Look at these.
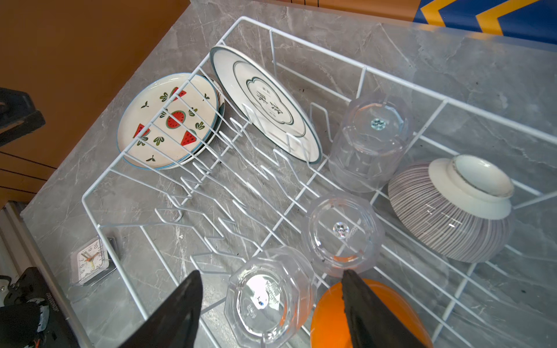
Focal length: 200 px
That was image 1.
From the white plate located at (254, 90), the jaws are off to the right as seen in the photo.
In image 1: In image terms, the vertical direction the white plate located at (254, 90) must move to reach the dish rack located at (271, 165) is down.
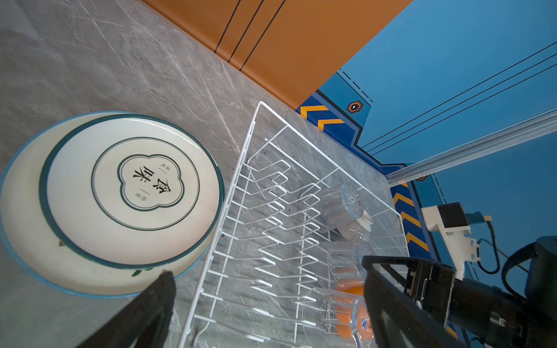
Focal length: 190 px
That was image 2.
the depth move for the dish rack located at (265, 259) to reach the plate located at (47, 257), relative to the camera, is closer
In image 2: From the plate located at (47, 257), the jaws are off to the right as seen in the photo.
